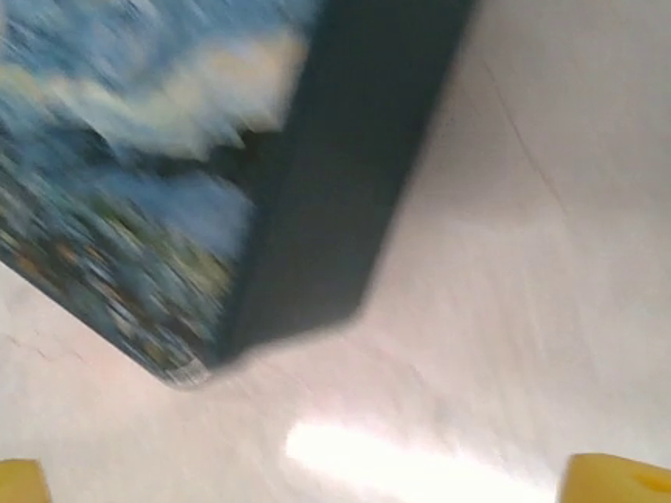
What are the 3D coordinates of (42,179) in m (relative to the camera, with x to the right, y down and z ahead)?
(-0.077, -0.019, 0.156)

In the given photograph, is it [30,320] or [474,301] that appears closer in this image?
[474,301]

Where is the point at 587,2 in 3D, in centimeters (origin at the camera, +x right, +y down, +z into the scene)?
(6.4, -6.4, 16.1)

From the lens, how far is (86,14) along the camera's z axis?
14.4 cm

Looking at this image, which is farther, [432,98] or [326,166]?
[432,98]

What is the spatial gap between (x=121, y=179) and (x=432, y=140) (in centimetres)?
9.0

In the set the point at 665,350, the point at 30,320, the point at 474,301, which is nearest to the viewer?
the point at 665,350

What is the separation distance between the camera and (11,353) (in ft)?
0.958

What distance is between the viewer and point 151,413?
245 millimetres

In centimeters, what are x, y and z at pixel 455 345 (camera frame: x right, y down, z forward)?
(3.5, 2.8, 18.2)

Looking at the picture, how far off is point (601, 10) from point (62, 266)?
0.153 metres

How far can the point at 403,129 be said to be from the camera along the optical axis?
165 millimetres

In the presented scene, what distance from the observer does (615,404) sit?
161 mm

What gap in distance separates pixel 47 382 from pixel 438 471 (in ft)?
0.628

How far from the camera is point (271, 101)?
0.390ft

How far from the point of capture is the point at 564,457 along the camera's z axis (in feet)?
0.552

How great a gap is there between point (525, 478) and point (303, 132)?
0.385 ft

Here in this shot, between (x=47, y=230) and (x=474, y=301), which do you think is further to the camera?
(x=474, y=301)

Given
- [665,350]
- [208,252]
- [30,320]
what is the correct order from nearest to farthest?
[208,252] < [665,350] < [30,320]

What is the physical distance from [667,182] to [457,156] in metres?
0.053

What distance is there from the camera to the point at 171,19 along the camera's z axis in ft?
0.428

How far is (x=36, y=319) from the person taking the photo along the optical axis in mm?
281

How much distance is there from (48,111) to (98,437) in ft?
0.538
